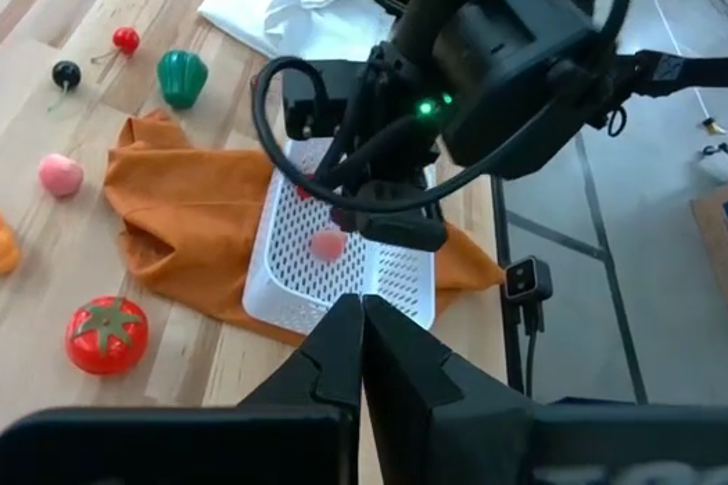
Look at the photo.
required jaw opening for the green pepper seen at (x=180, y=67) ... 1.9 inches
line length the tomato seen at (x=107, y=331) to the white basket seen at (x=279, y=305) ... 4.7 inches
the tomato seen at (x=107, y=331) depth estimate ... 11.9 inches
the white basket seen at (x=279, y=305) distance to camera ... 13.5 inches
